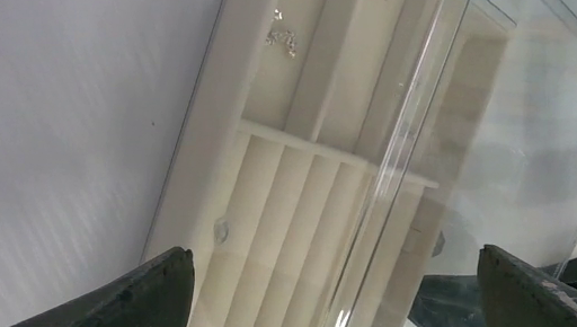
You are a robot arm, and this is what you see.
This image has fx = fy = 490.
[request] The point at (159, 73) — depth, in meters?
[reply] roughly 0.176 meters
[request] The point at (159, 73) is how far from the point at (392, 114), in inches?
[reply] roughly 4.6 inches
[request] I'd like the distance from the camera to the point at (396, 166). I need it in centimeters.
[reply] roughly 25.4 centimeters
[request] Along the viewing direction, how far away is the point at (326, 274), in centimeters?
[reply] roughly 24.8 centimeters
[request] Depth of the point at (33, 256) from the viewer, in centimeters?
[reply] roughly 17.0 centimeters
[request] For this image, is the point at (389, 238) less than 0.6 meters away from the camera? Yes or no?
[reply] yes
